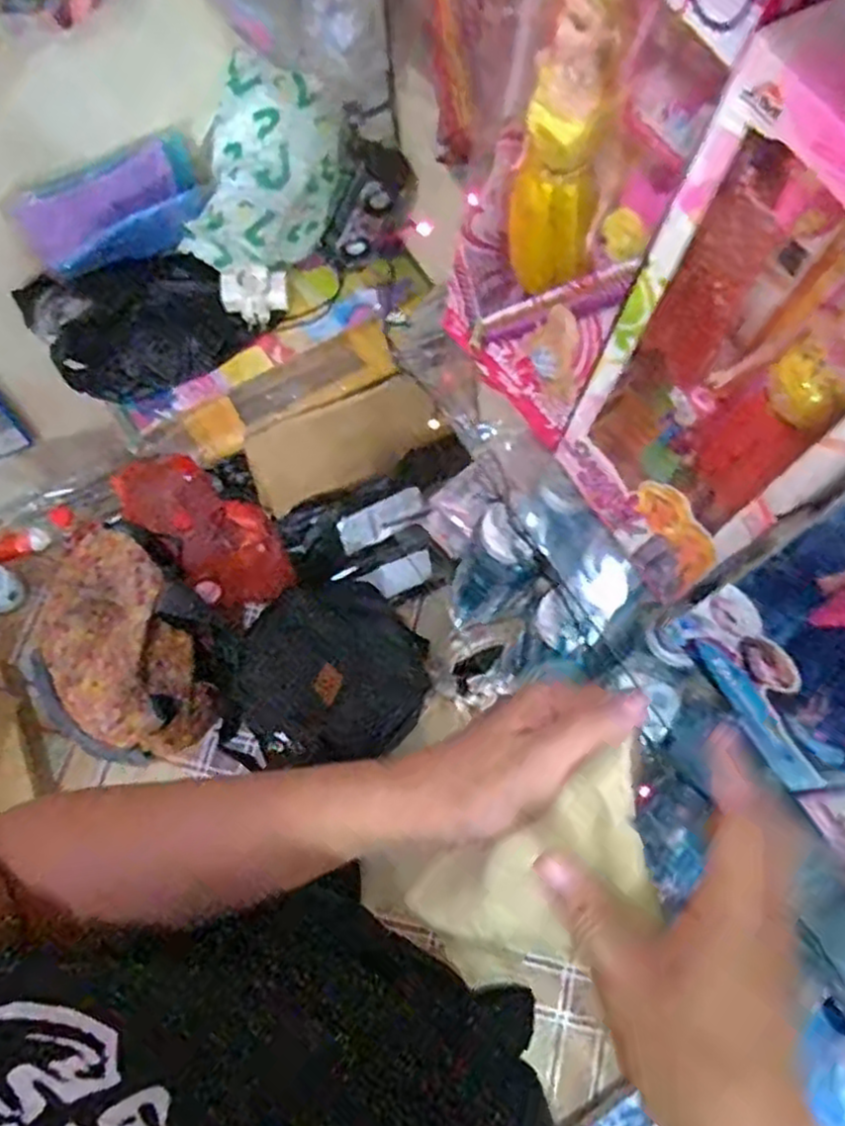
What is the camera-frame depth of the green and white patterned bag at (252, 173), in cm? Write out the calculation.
Edge pixels: (270, 62), (219, 272)
Real size parallel to the image plane ≈ 28.4 cm
Apparent size = sqrt((270 - 219)^2 + (272 - 62)^2) = 216 px
Focal length ≈ 750 px
Distance from the camera = focal length * real size / apparent size = 750 * 28.4 / 216 = 98.6 cm
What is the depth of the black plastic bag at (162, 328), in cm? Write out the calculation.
Edge pixels: (49, 356), (281, 316)
Real size parallel to the image plane ≈ 32.8 cm
Apparent size = sqrt((281 - 49)^2 + (356 - 316)^2) = 235 px
Distance from the camera = focal length * real size / apparent size = 750 * 32.8 / 235 = 104.7 cm
